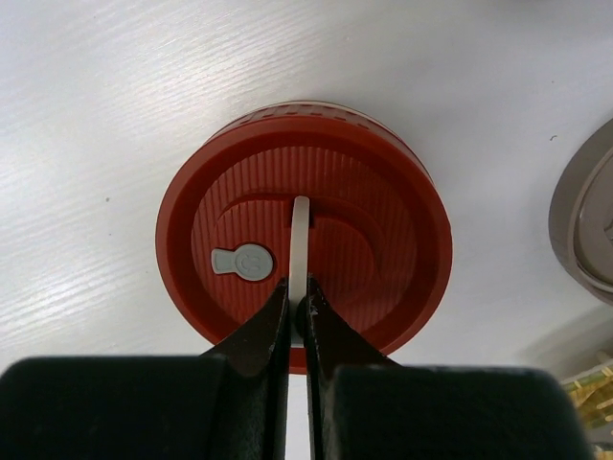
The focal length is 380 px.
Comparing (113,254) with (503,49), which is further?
(113,254)

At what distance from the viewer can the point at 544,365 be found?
241 millimetres

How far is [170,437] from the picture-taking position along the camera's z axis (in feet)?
0.099

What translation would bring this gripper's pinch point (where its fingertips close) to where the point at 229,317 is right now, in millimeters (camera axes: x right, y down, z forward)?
(-30, 17, 15)

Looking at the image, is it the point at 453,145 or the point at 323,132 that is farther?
the point at 453,145

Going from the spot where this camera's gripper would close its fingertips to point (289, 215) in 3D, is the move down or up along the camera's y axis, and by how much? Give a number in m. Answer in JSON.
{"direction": "up", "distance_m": 0.027}

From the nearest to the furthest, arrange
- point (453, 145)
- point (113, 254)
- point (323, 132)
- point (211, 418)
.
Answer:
point (211, 418) < point (323, 132) < point (453, 145) < point (113, 254)

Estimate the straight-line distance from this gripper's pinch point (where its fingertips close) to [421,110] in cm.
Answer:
10.5

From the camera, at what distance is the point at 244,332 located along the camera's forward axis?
9.1cm

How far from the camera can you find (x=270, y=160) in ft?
0.435

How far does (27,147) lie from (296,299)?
0.176 metres

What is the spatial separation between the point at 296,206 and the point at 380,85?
8.5 centimetres

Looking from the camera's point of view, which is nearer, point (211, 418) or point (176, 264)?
point (211, 418)

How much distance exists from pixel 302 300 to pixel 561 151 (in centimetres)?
15.9

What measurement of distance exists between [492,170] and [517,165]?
0.041 feet

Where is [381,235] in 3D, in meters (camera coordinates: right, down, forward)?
(0.028, 0.001, 0.141)

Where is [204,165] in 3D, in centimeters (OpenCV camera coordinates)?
(-3.6, -2.4, 13.2)

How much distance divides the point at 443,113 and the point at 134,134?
0.156 meters

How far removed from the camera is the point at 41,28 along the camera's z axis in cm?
17.3

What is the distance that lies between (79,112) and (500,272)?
0.243 m

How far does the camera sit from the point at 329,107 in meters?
0.136

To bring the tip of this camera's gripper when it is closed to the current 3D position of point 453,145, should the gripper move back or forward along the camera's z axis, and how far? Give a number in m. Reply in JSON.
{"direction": "forward", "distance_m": 0.039}

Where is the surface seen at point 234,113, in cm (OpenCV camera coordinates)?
(-3.6, -5.9, 18.5)

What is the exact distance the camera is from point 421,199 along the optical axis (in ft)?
0.429

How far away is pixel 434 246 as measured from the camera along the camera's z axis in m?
0.138

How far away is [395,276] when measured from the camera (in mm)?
149

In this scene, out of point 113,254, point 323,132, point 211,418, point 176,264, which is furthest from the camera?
point 113,254
